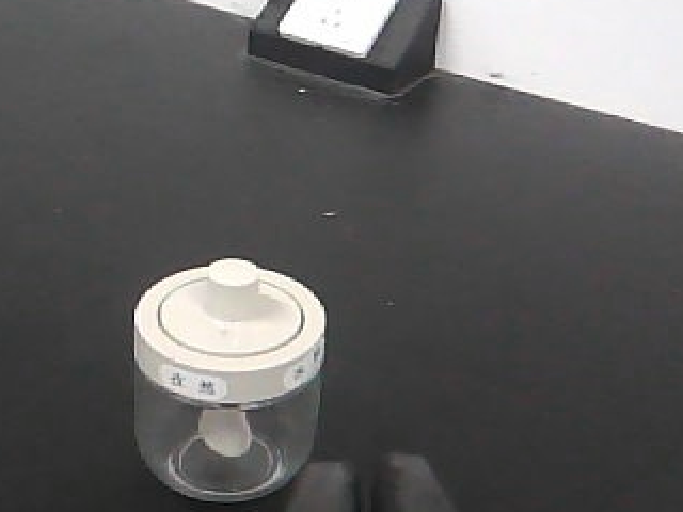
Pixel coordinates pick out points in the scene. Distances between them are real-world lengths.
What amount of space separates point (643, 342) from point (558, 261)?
90 millimetres

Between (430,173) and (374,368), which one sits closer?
(374,368)

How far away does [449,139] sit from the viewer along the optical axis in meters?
0.817

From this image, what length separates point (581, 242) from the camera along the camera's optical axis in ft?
2.267

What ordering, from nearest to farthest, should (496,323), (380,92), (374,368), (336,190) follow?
(374,368) → (496,323) → (336,190) → (380,92)

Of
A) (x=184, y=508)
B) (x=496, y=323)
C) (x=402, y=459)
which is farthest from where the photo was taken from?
(x=496, y=323)

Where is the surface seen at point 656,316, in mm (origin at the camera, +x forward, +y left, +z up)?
(620, -185, -36)

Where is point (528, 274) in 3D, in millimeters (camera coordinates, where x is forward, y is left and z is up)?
(650, -115, -11)

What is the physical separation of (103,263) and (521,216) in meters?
0.281

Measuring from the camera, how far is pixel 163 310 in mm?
436

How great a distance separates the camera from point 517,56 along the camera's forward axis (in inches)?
35.87

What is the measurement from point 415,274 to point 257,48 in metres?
0.363

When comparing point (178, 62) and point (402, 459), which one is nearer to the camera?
point (402, 459)

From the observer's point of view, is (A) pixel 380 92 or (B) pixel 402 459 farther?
(A) pixel 380 92

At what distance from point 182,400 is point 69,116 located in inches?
16.86

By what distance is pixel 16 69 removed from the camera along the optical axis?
2.807 feet

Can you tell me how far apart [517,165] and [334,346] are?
28.2cm

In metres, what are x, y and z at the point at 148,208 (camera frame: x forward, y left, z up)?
(0.679, 0.124, 0.031)

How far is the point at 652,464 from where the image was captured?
0.505 meters

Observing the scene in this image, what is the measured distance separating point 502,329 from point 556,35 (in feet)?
1.246

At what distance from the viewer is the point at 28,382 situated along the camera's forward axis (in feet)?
1.697

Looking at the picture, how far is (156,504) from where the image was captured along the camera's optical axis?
454mm

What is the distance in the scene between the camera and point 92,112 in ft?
2.626
